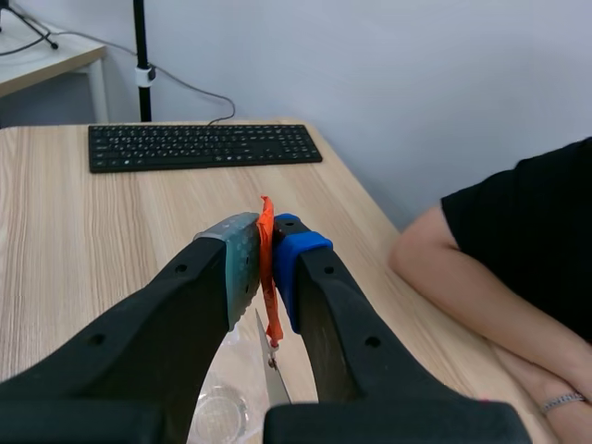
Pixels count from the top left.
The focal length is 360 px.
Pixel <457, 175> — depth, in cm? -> 82.3
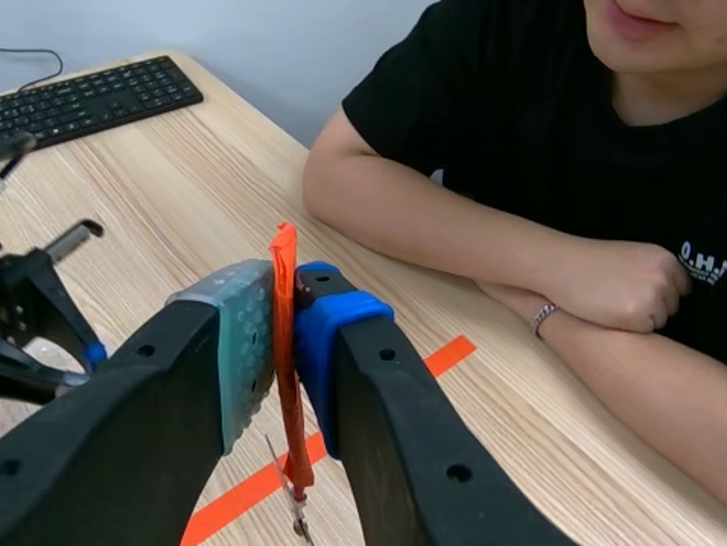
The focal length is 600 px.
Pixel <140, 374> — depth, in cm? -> 7.9
